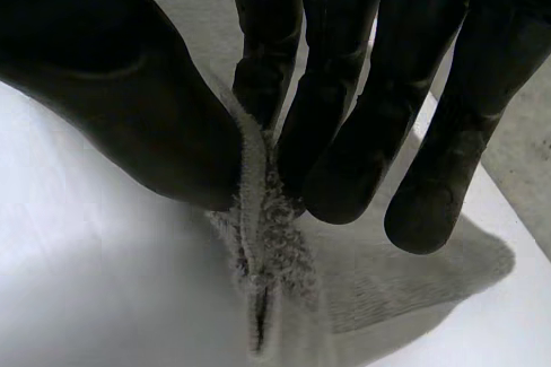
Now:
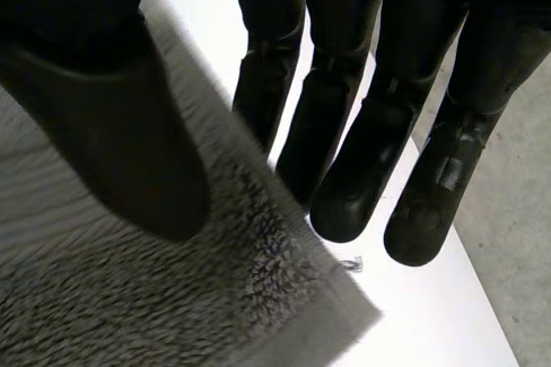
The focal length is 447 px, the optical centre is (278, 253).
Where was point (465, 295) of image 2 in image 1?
out of view
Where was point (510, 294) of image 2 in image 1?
out of view
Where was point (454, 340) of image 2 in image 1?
out of view
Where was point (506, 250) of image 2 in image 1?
out of view
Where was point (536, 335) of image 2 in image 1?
out of view
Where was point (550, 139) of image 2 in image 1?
out of view
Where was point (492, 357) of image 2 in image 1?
out of view
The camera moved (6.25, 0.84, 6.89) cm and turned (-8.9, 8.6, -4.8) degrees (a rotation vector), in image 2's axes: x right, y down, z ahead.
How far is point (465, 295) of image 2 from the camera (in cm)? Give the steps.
In image 1: out of view, so can't triangulate
Depth ~ 49.3 cm
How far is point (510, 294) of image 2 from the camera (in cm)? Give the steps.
In image 1: out of view, so can't triangulate
Depth ~ 51.6 cm
